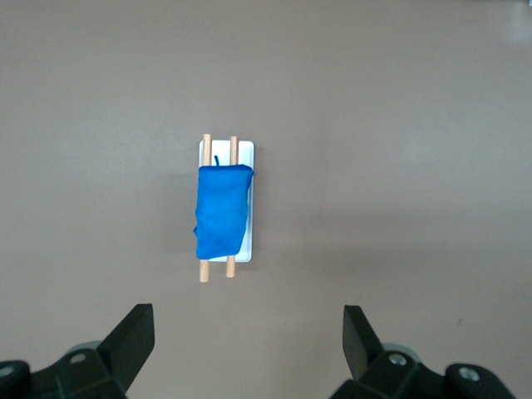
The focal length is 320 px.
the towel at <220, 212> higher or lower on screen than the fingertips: higher
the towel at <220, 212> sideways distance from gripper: 6.7 cm to the left
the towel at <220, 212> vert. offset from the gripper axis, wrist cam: 1.6 cm up
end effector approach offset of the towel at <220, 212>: 35.8 cm
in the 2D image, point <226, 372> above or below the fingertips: below
